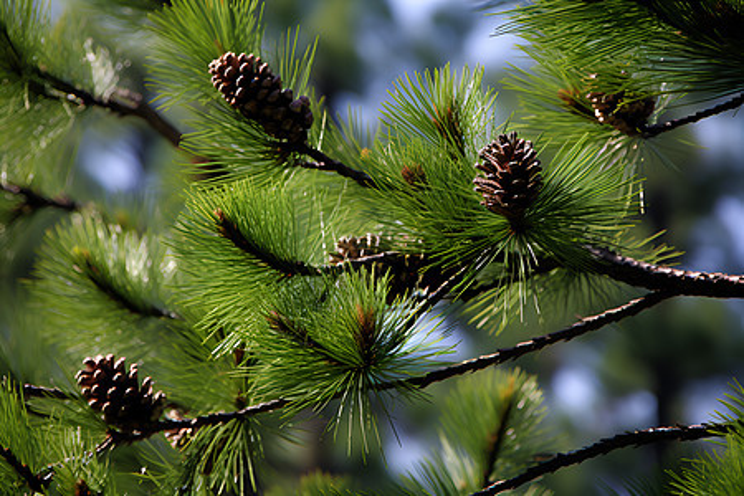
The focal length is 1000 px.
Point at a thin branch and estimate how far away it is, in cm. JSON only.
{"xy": [422, 381], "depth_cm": 57.4}
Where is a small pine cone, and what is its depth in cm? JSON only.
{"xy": [262, 96], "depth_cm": 58.3}
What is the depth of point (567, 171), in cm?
55.2
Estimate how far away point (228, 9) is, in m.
0.646
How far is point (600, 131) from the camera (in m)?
0.650
